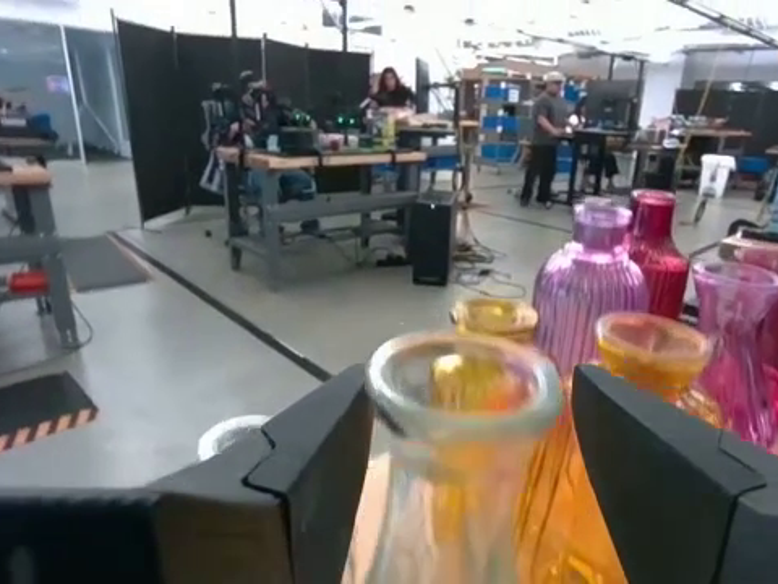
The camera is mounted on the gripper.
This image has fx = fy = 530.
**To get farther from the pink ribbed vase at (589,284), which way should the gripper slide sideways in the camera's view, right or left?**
Left.

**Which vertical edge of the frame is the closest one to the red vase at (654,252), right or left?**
Right.

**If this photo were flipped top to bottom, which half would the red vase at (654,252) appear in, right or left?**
Right.

